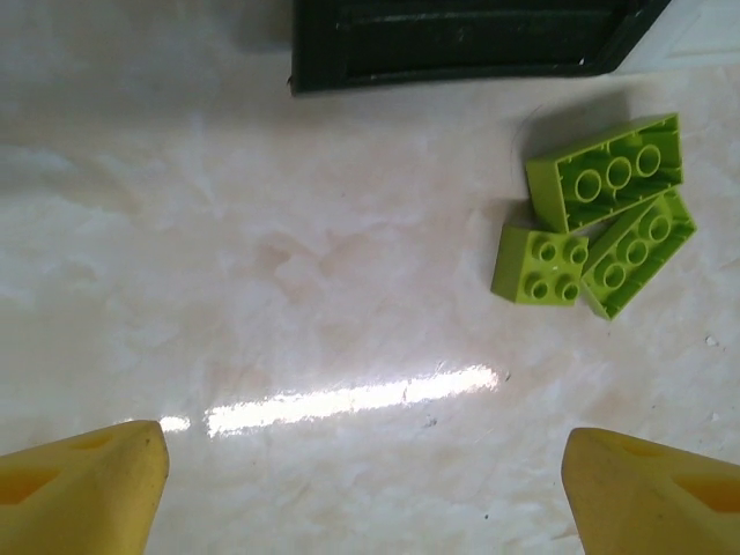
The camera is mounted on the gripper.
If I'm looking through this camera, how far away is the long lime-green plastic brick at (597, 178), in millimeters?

187 mm

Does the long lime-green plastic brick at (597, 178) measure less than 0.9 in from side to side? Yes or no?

No

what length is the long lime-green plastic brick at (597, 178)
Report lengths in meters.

0.067 m

